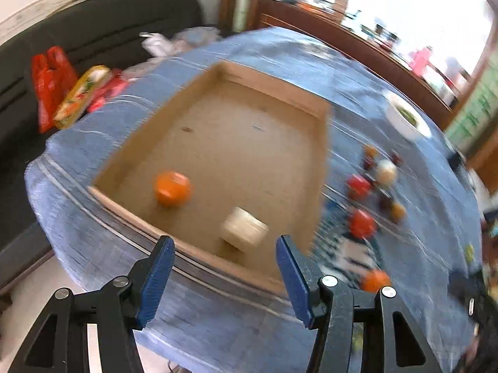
open gripper how much for the orange at pixel (172, 187)? Tell me briefly.
roughly 3.5 cm
Which is the more faraway one, the white bowl or the cardboard tray? Tell me briefly.
The white bowl is further away.
How far from the camera would you say the orange at pixel (172, 187) is? Tell me briefly.
Its depth is about 19.0 cm.
